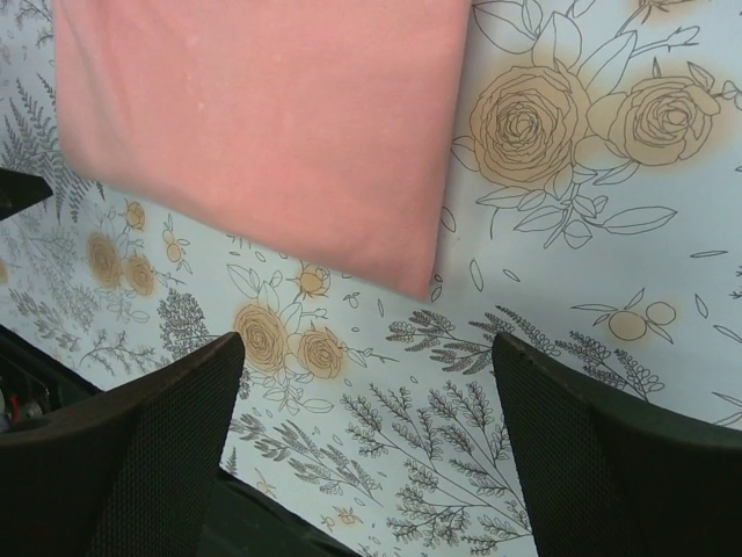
Operator: For alignment with the pink cloth located at (290, 122), is a rightward move of the end effector required?
Robot: no
Operator: In the approach direction, what's the distance between the fingertips and the pink cloth located at (290, 122) (millimetres)? Reply in plain English.
Robot: 82 mm.
